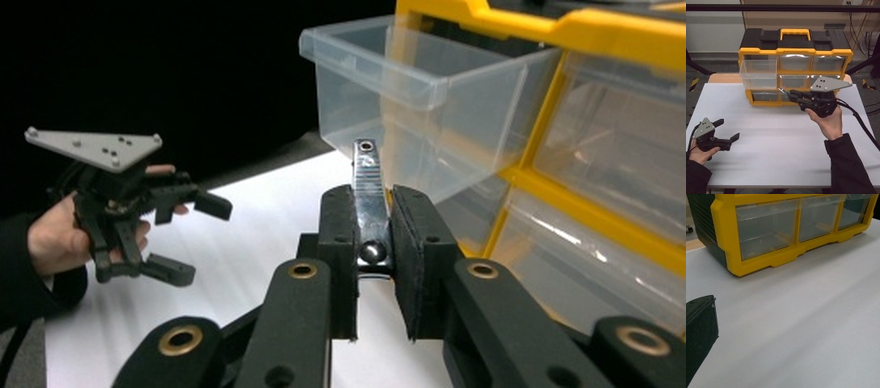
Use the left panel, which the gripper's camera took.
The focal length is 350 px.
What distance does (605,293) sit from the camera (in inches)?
8.96

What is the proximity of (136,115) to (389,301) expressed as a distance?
4.088 ft

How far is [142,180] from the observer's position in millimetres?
350

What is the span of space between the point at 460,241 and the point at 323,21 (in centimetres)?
140.1

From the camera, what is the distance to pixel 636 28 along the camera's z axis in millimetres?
168

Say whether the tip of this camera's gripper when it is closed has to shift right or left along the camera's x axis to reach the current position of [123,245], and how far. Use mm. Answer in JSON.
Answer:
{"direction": "left", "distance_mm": 194}

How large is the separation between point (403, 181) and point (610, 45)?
4.93 inches

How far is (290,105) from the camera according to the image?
1625mm

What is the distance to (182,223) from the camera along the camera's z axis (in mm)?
508

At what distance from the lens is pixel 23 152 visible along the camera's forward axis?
3.522 feet

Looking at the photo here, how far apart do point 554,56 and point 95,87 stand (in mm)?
1360

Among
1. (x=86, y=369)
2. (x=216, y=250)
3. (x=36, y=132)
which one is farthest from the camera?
(x=216, y=250)

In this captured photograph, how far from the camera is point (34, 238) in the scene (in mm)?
313

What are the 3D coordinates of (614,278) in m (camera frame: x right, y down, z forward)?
(0.171, 0.054, 0.220)

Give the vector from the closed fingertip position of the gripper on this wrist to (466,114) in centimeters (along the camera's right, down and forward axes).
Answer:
(5.6, -4.8, 7.0)

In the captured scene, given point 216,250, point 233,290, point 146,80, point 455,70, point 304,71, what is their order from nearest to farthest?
point 455,70
point 233,290
point 216,250
point 146,80
point 304,71

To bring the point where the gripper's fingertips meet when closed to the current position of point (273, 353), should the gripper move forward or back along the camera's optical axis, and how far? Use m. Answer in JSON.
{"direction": "back", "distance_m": 0.064}

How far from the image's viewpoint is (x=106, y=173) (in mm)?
296

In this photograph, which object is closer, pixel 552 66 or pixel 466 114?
pixel 466 114

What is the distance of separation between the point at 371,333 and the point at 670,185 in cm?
28.5

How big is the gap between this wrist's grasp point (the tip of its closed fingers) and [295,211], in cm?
43.3

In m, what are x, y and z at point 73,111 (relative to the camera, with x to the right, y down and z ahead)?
(-0.888, -0.269, 1.152)

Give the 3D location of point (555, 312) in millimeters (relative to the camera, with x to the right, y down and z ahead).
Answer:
(160, 89, 262)

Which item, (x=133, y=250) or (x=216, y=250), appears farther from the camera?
(x=216, y=250)

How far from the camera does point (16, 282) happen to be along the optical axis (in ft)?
1.05

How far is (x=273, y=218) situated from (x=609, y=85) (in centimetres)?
42.8

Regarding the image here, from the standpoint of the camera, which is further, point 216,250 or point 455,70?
point 216,250
